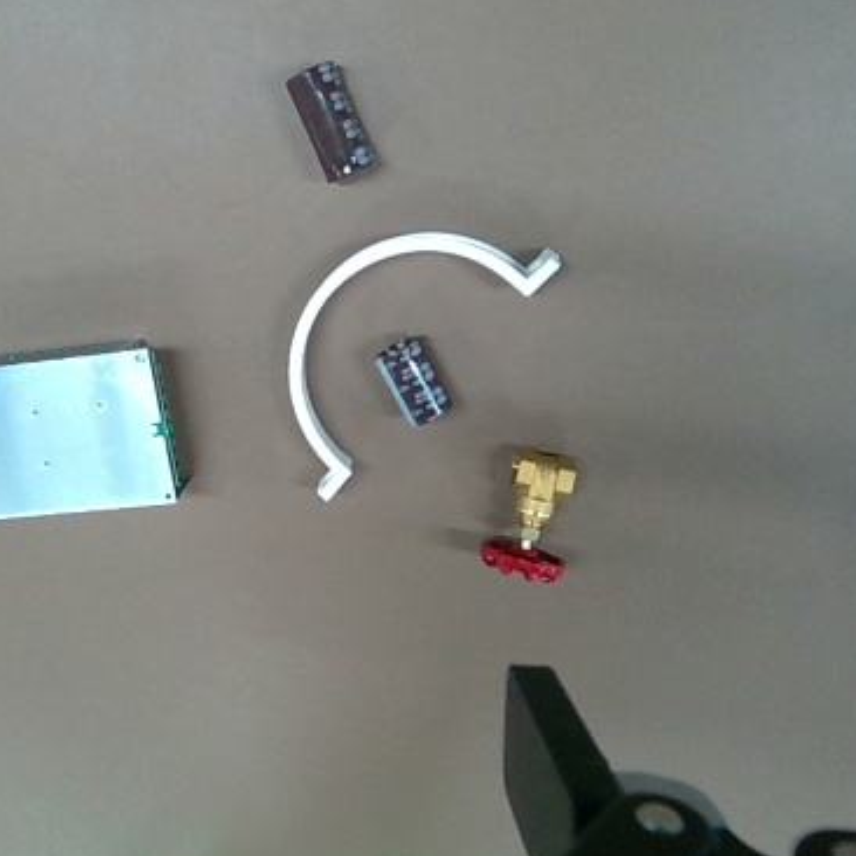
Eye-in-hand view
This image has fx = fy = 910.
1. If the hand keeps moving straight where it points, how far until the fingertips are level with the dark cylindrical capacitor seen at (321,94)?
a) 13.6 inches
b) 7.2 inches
a
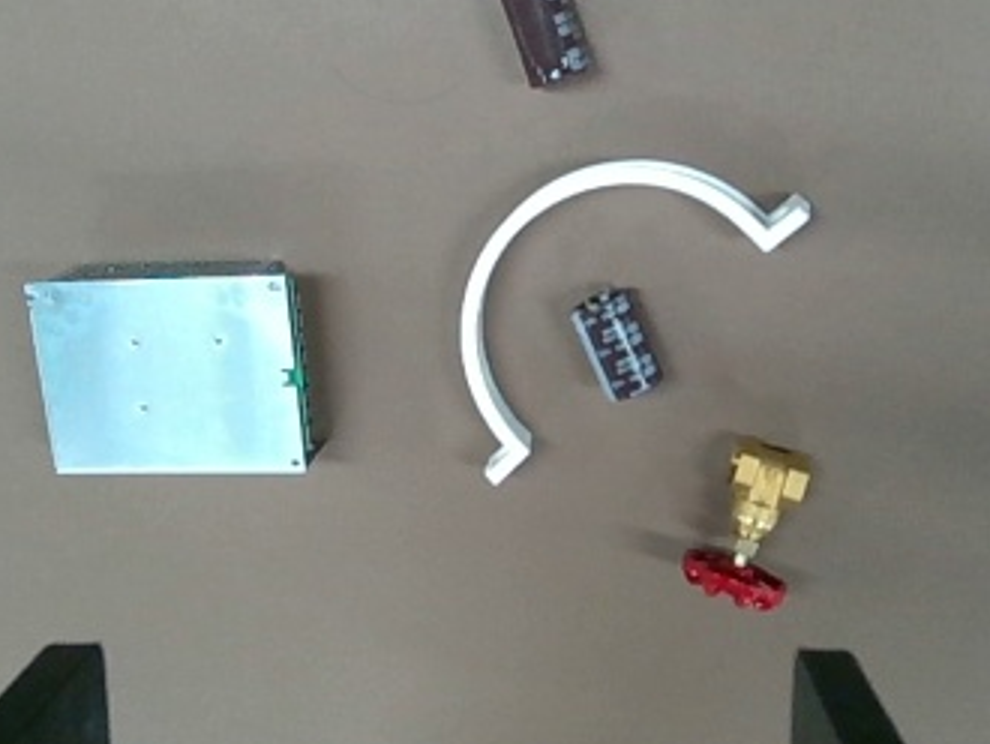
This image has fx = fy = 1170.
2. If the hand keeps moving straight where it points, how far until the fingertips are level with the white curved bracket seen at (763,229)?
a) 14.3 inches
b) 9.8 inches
a
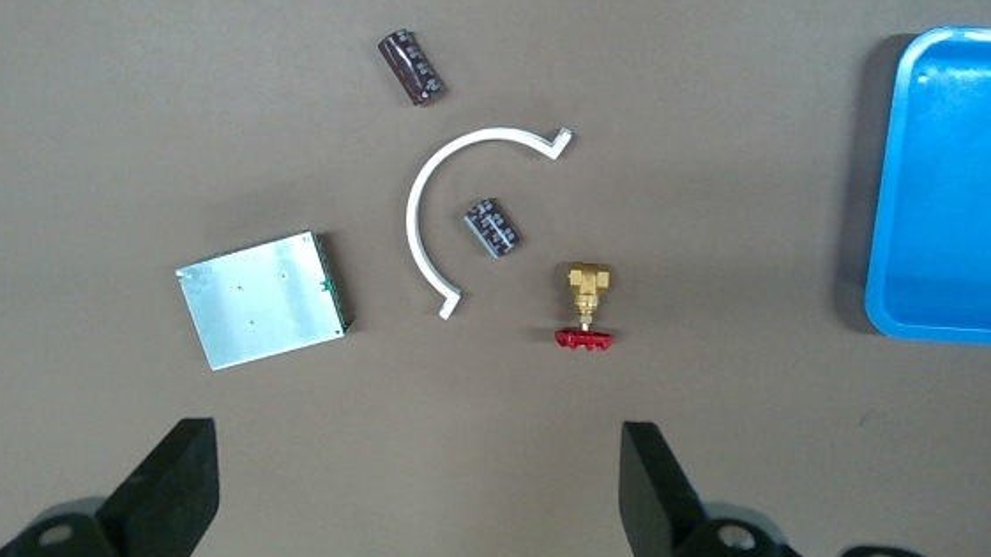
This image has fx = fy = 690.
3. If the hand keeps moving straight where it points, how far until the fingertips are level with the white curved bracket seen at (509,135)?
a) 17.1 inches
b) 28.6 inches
a
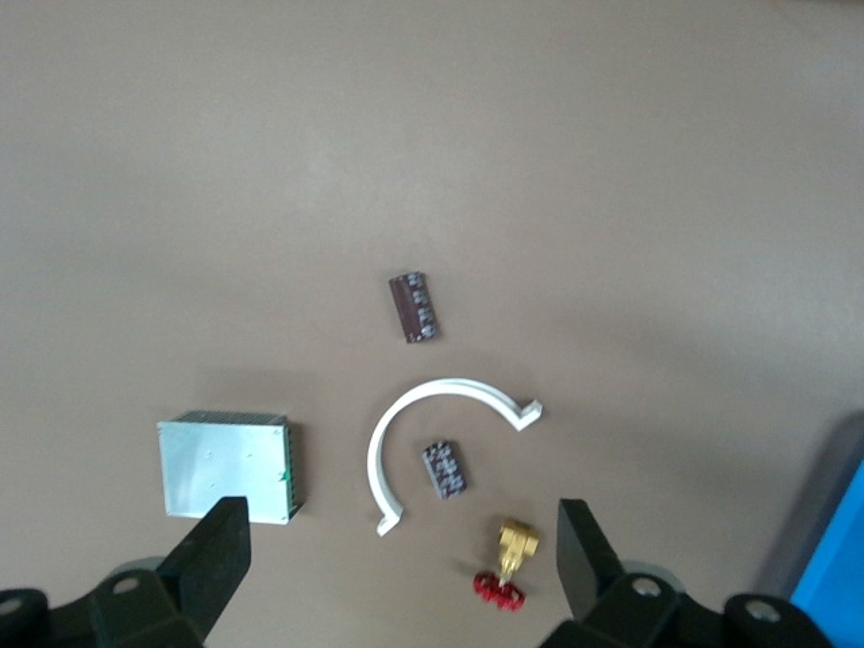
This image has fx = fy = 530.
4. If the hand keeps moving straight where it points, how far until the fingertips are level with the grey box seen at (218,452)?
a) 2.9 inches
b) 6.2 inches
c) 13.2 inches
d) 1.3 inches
c
